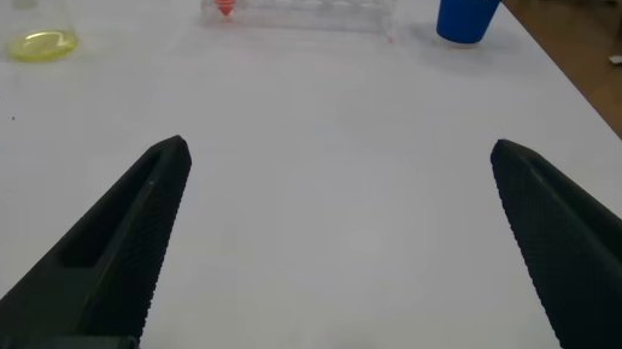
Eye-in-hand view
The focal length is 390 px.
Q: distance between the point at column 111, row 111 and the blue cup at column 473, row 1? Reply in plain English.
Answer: Close to 40.3 cm.
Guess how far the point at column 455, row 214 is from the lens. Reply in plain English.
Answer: Looks like 29.6 cm.
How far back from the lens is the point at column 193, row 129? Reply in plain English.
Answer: Around 35.1 cm.
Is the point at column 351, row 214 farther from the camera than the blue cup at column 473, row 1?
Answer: no
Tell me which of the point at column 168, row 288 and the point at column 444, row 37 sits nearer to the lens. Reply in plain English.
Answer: The point at column 168, row 288 is closest.
